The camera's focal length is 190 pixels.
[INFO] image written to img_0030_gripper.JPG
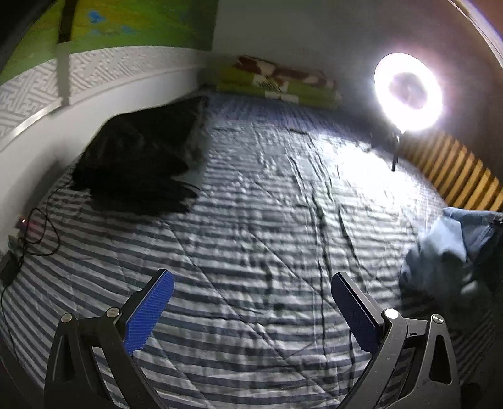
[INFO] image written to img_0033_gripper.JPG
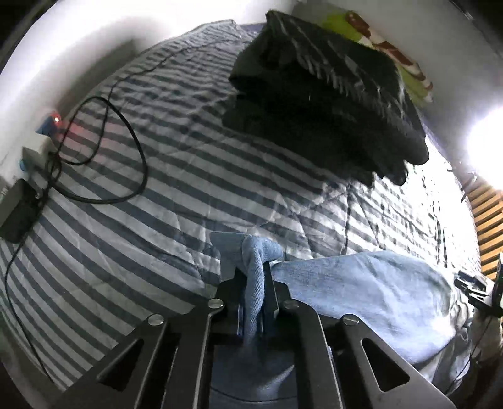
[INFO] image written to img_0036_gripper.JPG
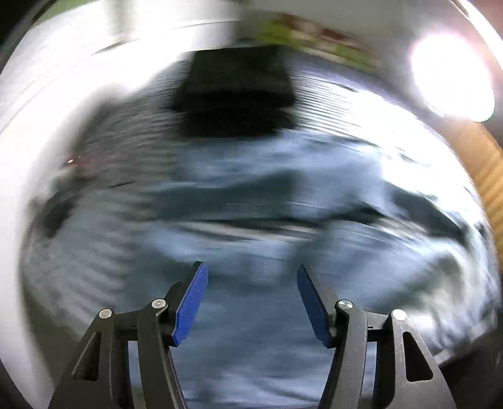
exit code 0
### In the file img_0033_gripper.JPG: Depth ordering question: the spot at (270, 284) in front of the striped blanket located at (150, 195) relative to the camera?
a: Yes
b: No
a: Yes

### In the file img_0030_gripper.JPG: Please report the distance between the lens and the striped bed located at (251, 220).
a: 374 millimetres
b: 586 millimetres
a: 374 millimetres

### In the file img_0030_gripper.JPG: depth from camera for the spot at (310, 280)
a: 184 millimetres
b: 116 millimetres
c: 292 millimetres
c: 292 millimetres

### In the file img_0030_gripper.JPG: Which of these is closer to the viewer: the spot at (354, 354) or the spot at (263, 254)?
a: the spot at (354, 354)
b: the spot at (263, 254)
a: the spot at (354, 354)

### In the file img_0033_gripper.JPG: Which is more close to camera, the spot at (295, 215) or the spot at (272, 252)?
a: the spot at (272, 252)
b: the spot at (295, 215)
a: the spot at (272, 252)

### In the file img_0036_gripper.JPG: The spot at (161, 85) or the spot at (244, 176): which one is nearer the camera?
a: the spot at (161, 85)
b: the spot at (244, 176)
b: the spot at (244, 176)

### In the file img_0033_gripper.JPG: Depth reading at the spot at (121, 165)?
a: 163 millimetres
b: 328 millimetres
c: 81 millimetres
a: 163 millimetres

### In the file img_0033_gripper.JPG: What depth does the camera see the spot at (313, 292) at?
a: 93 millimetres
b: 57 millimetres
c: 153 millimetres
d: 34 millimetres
c: 153 millimetres

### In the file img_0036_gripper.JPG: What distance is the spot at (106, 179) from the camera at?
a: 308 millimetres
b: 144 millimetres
a: 308 millimetres

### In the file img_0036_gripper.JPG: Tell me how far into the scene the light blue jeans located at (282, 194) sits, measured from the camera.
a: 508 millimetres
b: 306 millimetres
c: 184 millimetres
b: 306 millimetres

